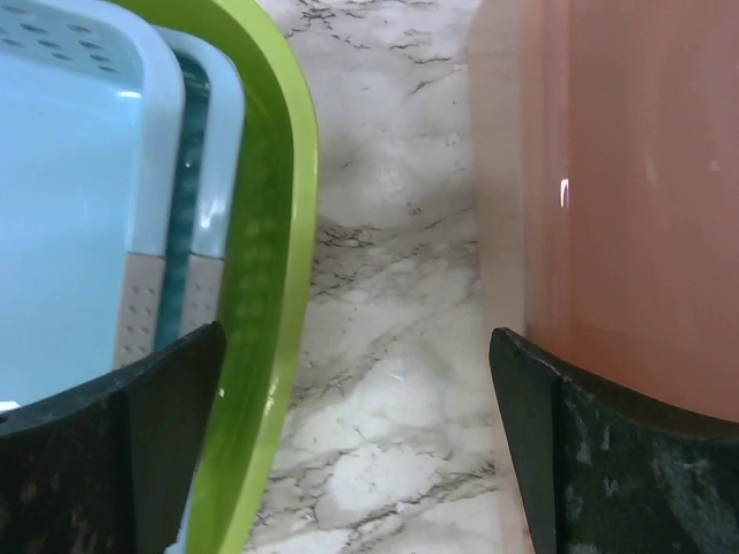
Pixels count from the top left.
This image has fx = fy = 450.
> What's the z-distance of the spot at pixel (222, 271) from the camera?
15.0 cm
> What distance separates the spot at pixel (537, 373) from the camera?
10.5 cm
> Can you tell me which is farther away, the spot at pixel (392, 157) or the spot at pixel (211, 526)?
The spot at pixel (392, 157)
